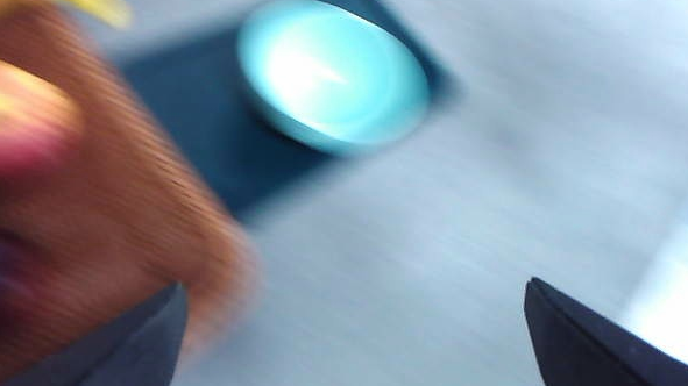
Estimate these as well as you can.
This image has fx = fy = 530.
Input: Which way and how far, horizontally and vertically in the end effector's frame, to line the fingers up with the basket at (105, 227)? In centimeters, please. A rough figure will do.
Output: 16 cm to the left / 8 cm down.
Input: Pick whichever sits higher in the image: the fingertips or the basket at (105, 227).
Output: The basket at (105, 227).
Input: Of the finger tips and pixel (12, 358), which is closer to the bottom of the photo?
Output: Pixel (12, 358).
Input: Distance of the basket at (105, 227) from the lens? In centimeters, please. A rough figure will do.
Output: Around 33 cm.
